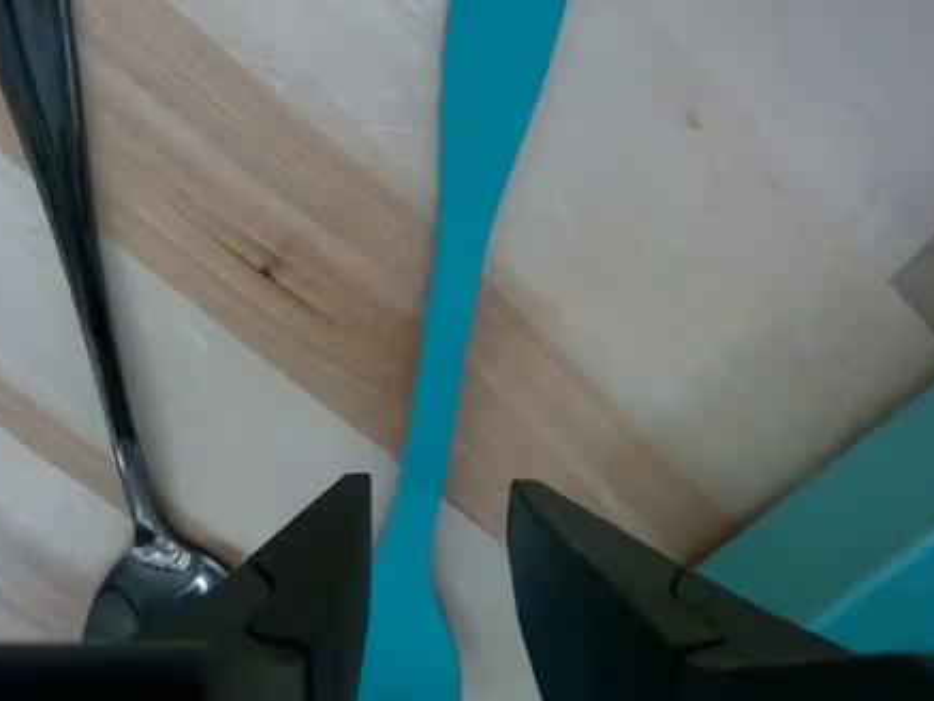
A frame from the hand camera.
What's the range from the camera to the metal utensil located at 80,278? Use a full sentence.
From the lens, the metal utensil located at 80,278 is about 125 millimeters away.
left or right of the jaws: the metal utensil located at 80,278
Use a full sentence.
Aligning the TCP with the metal utensil located at 80,278 requires a shift to the left.
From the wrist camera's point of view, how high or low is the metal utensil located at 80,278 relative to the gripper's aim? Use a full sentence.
In the gripper's frame, the metal utensil located at 80,278 sits relative to its pointing line, up or down, at 30 millimeters up.
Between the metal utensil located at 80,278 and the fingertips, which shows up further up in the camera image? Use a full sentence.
The metal utensil located at 80,278 is further up in the camera image.
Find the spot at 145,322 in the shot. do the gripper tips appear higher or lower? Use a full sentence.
The gripper tips are lower in the shot.
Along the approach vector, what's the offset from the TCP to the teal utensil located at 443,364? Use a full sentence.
The forward offset of the teal utensil located at 443,364 from the gripper's fingertips along the approach axis is 32 millimeters.
